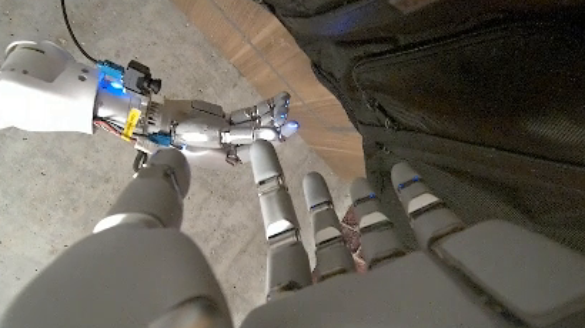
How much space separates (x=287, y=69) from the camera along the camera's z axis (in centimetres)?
71.6

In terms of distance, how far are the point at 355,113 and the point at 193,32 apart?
2.326 feet

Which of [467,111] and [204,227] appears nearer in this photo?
[467,111]

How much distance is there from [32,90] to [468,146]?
42.1 cm

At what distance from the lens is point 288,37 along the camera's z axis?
1.999 feet

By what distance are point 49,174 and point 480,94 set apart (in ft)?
3.05

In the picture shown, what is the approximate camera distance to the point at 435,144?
0.929 feet

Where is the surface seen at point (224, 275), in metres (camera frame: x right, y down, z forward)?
(-0.214, 0.326, 0.973)

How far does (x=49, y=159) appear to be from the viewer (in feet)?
2.59

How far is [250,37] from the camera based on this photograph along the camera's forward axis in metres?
0.73

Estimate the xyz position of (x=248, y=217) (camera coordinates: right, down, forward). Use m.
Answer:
(-0.138, 0.158, 0.996)

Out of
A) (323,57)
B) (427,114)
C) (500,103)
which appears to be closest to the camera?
(500,103)

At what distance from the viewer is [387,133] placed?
0.33 metres

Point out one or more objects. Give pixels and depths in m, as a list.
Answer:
- black fabric (527, 106): 0.204 m

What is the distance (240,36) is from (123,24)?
33.6 centimetres

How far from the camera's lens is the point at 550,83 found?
0.19m

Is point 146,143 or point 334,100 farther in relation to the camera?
point 334,100

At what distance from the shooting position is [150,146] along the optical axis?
396 millimetres
